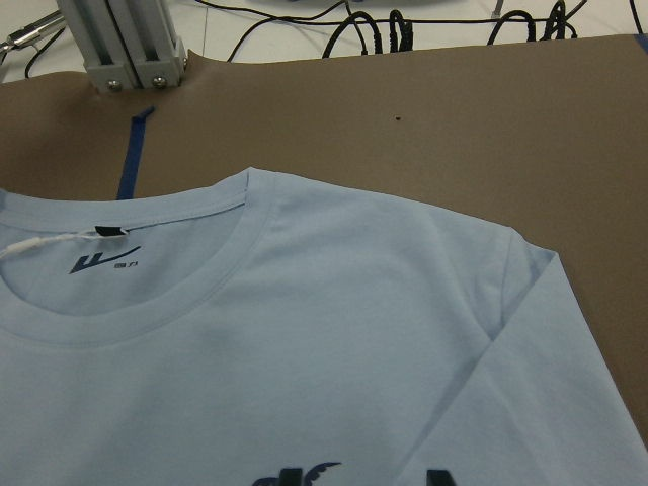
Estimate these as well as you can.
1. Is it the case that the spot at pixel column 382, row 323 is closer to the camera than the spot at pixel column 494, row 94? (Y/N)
Y.
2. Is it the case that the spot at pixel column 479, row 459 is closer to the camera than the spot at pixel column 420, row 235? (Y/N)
Y.
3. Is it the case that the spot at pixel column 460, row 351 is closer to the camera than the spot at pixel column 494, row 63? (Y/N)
Y.
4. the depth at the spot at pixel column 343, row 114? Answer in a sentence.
The distance from the camera to the spot at pixel column 343, row 114 comes out to 34.0 cm.
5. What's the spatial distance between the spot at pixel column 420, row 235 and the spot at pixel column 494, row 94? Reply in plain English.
Straight-line distance, the spot at pixel column 420, row 235 to the spot at pixel column 494, row 94: 14.7 cm.
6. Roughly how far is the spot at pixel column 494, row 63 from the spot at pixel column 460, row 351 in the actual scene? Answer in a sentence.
The distance of the spot at pixel column 494, row 63 from the spot at pixel column 460, row 351 is about 24.8 cm.
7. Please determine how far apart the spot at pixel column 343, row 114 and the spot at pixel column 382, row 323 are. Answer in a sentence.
The distance separating the spot at pixel column 343, row 114 and the spot at pixel column 382, row 323 is roughly 16.5 cm.
